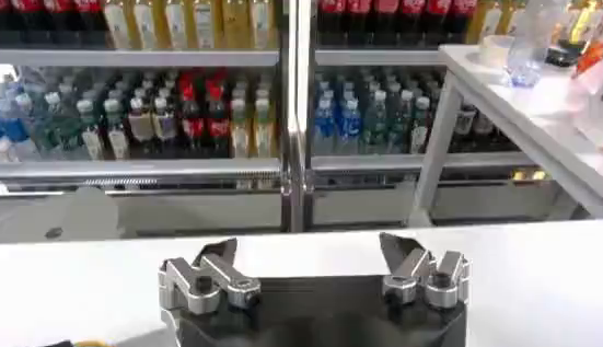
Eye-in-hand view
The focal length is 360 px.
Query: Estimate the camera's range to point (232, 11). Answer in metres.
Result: Around 0.911 metres.
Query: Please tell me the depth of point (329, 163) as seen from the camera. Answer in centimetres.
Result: It's about 111.3 centimetres away.
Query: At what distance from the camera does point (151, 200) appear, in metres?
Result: Its depth is about 1.074 metres.
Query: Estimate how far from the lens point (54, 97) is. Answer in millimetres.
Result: Around 993 millimetres.
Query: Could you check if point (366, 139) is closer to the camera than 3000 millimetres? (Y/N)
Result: Y
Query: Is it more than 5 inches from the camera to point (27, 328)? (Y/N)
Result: Y
